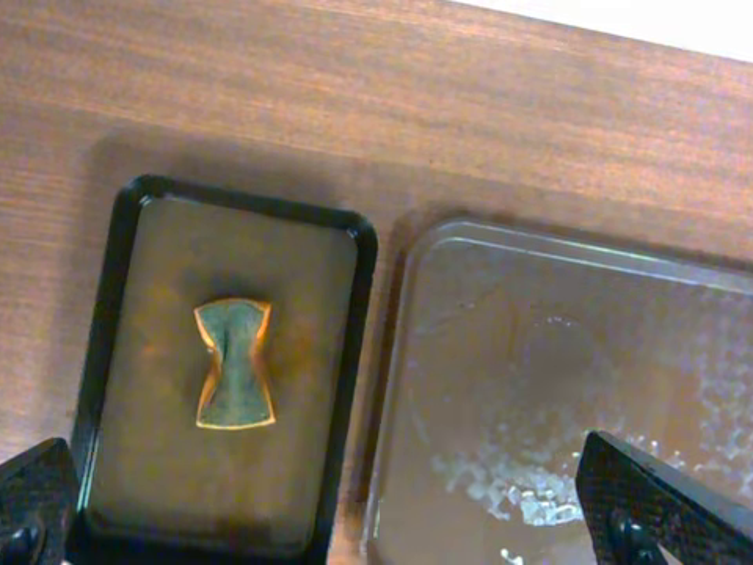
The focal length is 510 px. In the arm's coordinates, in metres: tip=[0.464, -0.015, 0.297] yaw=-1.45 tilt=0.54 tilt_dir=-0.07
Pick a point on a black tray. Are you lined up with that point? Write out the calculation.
Black tray: pixel (112, 346)
Spot straight below the gripper: (284, 356)
Error right in the image ≈ -0.129 m
Error up in the image ≈ 0.008 m
Image right, in the arm's axes = (cos(yaw), sin(yaw)) = (cos(-1.45), sin(-1.45)) = (0.121, -0.993)
Image up, in the arm's axes = (-sin(yaw), cos(yaw)) = (0.993, 0.121)
Move = error right · image right + error up · image up = -0.129 · (0.121, -0.993) + 0.008 · (0.993, 0.121) = (-0.008, 0.129) m
Goal = tip + move = (0.464, -0.015) + (-0.008, 0.129) = (0.456, 0.114) m
Length of the move = √((-0.008)² + 0.129²) = 0.129 m
Lined up (within 0.02 m)? 0.129 ≥ 0.02, so no
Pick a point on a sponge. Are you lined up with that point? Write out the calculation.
Sponge: pixel (232, 364)
Spot straight below the gripper: (284, 356)
Error right in the image ≈ -0.038 m
Error up in the image ≈ -0.004 m
Image right, in the arm's axes = (cos(yaw), sin(yaw)) = (cos(-1.45), sin(-1.45)) = (0.121, -0.993)
Image up, in the arm's axes = (-sin(yaw), cos(yaw)) = (0.993, 0.121)
Move = error right · image right + error up · image up = -0.038 · (0.121, -0.993) + (-0.004) · (0.993, 0.121) = (-0.009, 0.037) m
Goal = tip + move = (0.464, -0.015) + (-0.009, 0.037) = (0.455, 0.022) m
Length of the move = √((-0.009)² + 0.037²) = 0.038 m
Lined up (within 0.02 m)? 0.038 ≥ 0.02, so no
